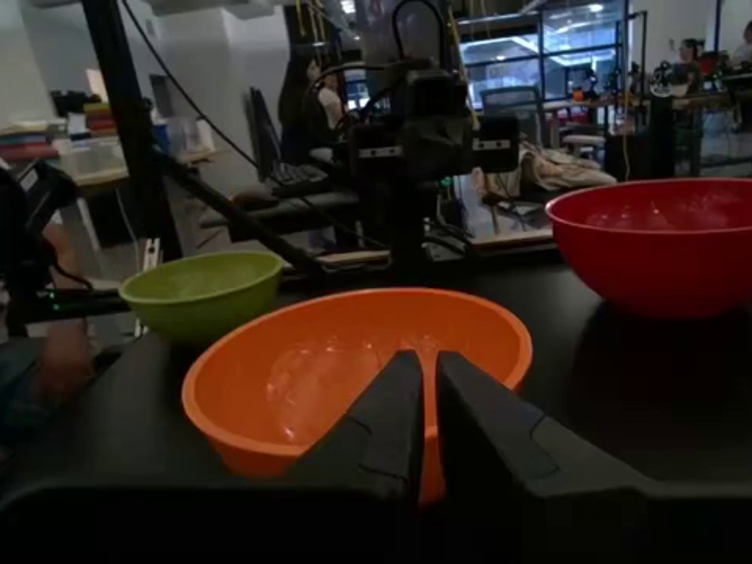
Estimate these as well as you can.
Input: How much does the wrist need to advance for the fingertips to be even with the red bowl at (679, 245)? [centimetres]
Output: Around 31.4 centimeters
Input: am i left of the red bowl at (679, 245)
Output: Yes
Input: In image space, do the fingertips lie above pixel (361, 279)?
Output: No
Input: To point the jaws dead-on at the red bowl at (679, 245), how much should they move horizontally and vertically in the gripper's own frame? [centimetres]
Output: Right 24.5 centimeters, down 6.3 centimeters
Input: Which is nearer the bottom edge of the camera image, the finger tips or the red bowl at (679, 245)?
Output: The finger tips
